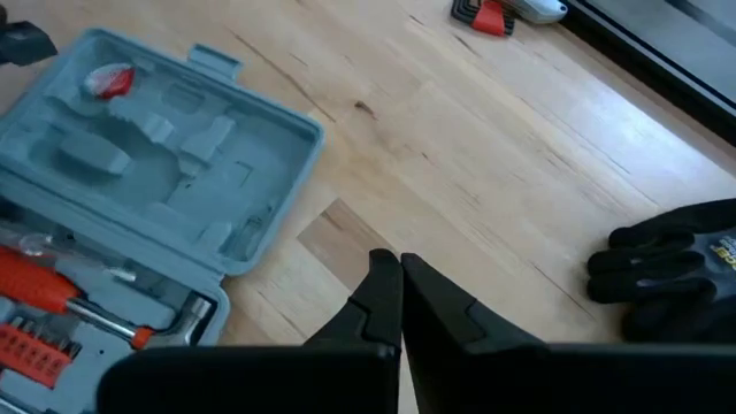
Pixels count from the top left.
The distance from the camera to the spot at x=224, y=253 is 25.1 centimetres.
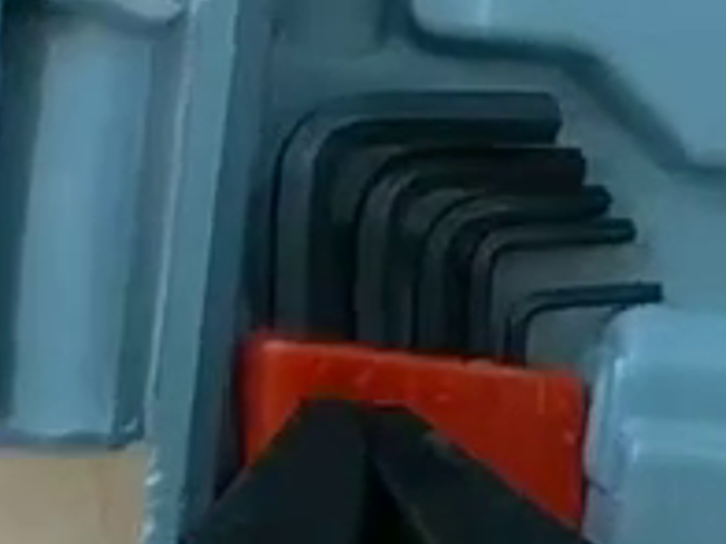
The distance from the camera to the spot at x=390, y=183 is 11.9 centimetres.
